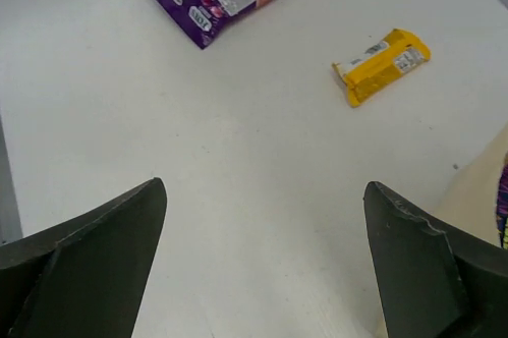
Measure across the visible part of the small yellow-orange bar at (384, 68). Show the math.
True span ≈ 5.6 cm
Edges: (371, 46), (392, 82)
Apparent span = √((392 − 371)² + (82 − 46)²) = 42 px
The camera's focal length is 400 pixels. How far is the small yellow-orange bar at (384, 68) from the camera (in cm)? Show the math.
Distance from the camera = focal length × true span ÷ apparent span = 400 × 5.6 ÷ 42 = 53.3 cm
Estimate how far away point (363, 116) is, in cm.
50.1
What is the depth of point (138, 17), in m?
0.586
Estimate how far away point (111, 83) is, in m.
0.535
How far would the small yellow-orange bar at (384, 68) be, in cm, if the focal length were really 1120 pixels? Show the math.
Distance from the camera = focal length × true span ÷ apparent span = 1120 × 5.6 ÷ 42 = 149.3 cm
